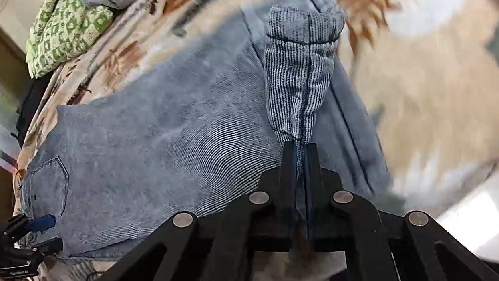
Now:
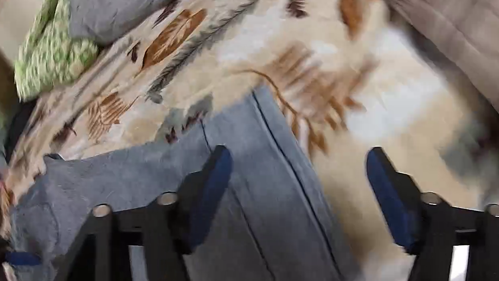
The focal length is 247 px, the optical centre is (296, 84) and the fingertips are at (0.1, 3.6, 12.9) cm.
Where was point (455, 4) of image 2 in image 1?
out of view
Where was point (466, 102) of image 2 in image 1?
[497, 3]
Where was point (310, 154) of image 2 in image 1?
[355, 48]
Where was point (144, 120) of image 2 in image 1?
[167, 52]
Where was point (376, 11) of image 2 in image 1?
out of view
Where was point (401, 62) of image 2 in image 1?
out of view
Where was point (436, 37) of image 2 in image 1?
out of view
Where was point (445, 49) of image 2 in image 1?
out of view
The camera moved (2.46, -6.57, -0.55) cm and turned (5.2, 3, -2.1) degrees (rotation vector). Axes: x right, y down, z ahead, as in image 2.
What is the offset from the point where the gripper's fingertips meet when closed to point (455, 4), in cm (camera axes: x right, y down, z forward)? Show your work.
In image 1: out of view, so can't triangulate
Depth by eye: about 17.5 cm
Right of the camera: about 13.8 cm
Down from the camera: about -7.0 cm
From the fingertips = (right, down, depth) - fingertips = (13.8, -7.0, 17.5) - (0.1, 3.6, 12.9) = (13.7, -10.6, 4.6) cm
Between the fingers? no
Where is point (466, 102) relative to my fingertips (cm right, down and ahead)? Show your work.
In image 1: (497, 3)
Lens distortion: too large to triangulate
Depth by eye: about 17.6 cm
Right of the camera: about 14.6 cm
Down from the camera: about 1.5 cm
From the fingertips = (right, down, depth) - fingertips = (14.6, 1.5, 17.6) - (0.1, 3.6, 12.9) = (14.5, -2.1, 4.7) cm
Between the fingers? no
